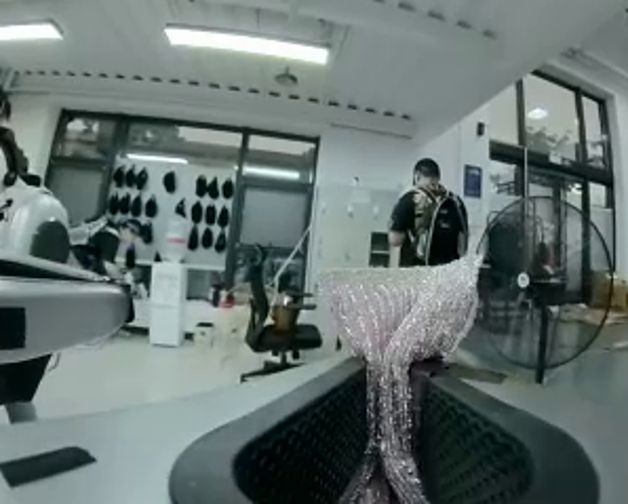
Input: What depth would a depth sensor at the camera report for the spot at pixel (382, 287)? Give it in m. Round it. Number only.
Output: 0.1
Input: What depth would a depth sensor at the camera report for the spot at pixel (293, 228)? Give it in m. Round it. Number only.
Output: 3.7
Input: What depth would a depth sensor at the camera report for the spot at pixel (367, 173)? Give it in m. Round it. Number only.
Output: 3.5
